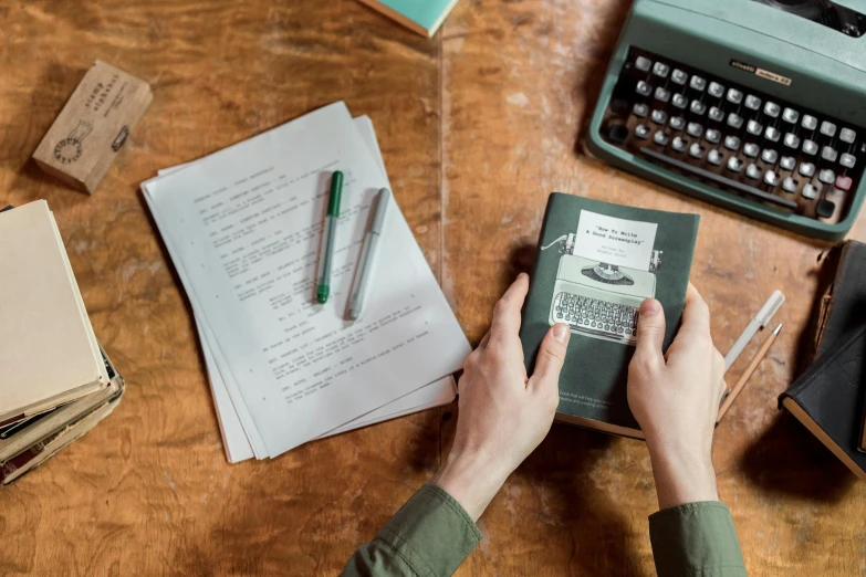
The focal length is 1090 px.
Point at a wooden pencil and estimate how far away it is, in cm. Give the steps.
Position in the image: (748, 373)
Endpoints: (716, 423), (780, 324)
Apparent size = √((780 - 716)² + (423 - 324)²) = 118 px
True size ≈ 11.4 cm
Depth = focal length · true size / apparent size = 1090 · 11.4 / 118 = 105.3 cm
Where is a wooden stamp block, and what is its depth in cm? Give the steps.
Position in the image: (93, 126)
Endpoints: (58, 177), (128, 74)
Apparent size = √((128 - 58)² + (177 - 74)²) = 125 px
True size ≈ 12.5 cm
Depth = focal length · true size / apparent size = 1090 · 12.5 / 125 = 109.0 cm
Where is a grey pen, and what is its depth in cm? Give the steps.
Position in the image: (368, 255)
Endpoints: (351, 320), (386, 188)
Apparent size = √((386 - 351)² + (320 - 188)²) = 137 px
True size ≈ 13.4 cm
Depth = focal length · true size / apparent size = 1090 · 13.4 / 137 = 106.6 cm
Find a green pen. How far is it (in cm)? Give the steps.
Position in the image: (329, 238)
Endpoints: (320, 303), (337, 170)
Apparent size = √((337 - 320)² + (303 - 170)²) = 134 px
True size ≈ 13.2 cm
Depth = focal length · true size / apparent size = 1090 · 13.2 / 134 = 107.4 cm
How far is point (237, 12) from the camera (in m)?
1.151
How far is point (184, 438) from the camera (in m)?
1.031
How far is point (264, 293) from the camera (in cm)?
106.9
